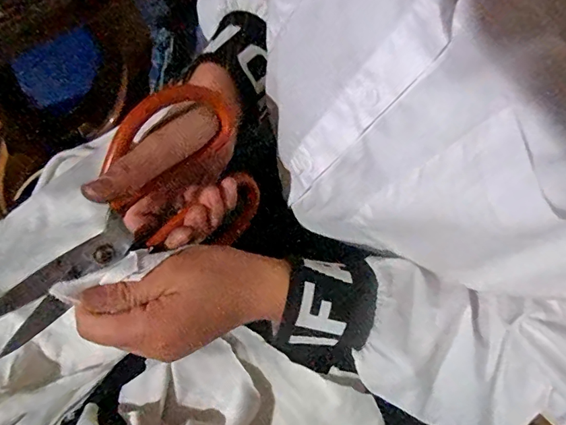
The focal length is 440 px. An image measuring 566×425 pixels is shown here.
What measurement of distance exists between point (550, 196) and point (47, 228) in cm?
42.2

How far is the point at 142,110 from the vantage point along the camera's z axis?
24.8 cm

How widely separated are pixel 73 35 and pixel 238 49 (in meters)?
0.259

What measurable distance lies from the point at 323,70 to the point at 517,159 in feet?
0.416

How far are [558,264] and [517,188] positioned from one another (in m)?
0.050

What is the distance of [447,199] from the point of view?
0.743 ft

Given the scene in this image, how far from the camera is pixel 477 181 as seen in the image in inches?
8.46

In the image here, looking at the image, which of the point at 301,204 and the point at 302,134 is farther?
the point at 301,204

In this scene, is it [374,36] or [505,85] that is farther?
[374,36]

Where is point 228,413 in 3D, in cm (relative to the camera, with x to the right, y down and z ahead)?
(-4.2, 15.4, 32.8)

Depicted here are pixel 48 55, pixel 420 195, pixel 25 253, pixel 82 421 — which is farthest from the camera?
pixel 48 55

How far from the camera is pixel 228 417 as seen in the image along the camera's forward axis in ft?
1.066

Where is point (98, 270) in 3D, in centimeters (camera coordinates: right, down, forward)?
(-11.4, 3.6, 26.0)

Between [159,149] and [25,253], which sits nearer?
[159,149]

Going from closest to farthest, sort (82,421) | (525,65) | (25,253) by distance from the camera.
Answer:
(525,65) → (82,421) → (25,253)

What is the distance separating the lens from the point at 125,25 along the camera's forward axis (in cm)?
50.8

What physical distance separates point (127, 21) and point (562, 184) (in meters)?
0.484

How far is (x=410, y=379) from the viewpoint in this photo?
0.275 meters

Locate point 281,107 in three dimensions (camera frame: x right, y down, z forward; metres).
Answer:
(-0.001, -0.073, 0.309)

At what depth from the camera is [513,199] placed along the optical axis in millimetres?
199

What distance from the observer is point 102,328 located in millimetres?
249

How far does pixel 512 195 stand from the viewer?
0.200 m

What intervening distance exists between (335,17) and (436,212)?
0.123 meters
